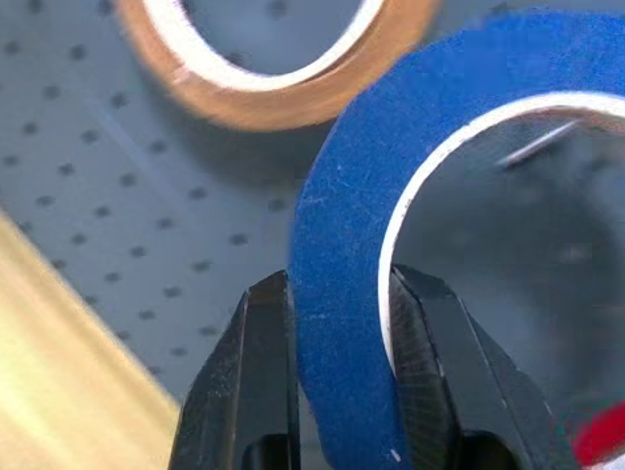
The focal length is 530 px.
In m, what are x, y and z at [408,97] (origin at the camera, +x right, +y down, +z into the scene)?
(0.017, -0.025, 0.097)

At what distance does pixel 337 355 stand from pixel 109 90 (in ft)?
0.486

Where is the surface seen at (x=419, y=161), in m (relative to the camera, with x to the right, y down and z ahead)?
(0.019, -0.013, 0.096)

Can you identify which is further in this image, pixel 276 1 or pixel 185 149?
pixel 185 149

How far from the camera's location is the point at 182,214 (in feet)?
0.663

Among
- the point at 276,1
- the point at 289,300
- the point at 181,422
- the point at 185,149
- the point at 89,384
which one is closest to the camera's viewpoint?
the point at 181,422

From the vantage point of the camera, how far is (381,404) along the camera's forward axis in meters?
0.090

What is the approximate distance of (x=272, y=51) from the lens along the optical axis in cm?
16.2

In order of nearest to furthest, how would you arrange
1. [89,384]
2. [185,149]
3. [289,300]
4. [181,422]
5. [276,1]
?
1. [181,422]
2. [289,300]
3. [276,1]
4. [185,149]
5. [89,384]

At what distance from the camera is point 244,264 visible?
0.201 meters

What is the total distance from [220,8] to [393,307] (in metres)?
0.117

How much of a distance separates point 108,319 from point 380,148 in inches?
7.53

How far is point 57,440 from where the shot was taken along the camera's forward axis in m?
0.209

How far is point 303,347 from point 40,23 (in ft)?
0.564

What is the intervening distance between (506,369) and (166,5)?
14.2cm

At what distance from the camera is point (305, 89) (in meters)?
0.151

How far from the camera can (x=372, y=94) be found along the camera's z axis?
9.7 centimetres

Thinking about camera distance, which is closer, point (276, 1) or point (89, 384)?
point (276, 1)

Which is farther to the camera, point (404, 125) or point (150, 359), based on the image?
point (150, 359)

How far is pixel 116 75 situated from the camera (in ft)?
0.616

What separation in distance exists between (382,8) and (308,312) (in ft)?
0.286

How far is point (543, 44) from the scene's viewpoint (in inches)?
3.85

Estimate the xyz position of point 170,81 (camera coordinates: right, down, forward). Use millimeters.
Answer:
(-45, -48, 163)
